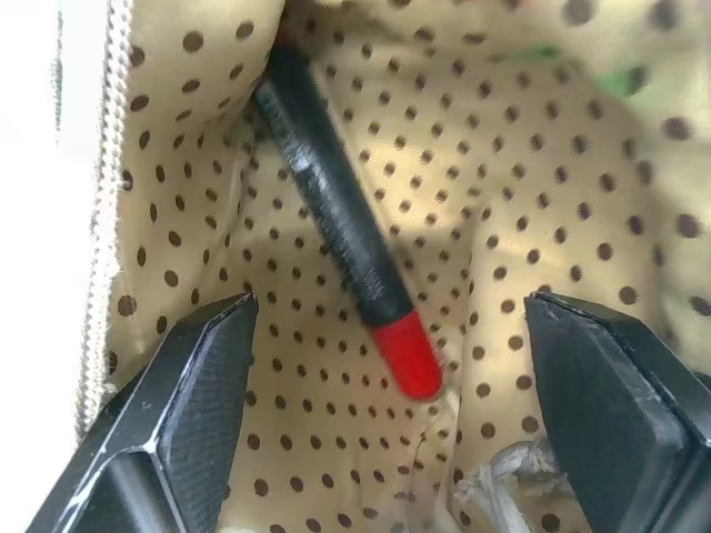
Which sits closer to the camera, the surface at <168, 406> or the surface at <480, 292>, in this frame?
the surface at <168, 406>
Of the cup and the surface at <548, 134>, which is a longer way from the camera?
not in frame
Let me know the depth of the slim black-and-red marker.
around 136 mm
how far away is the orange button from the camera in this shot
not in this picture
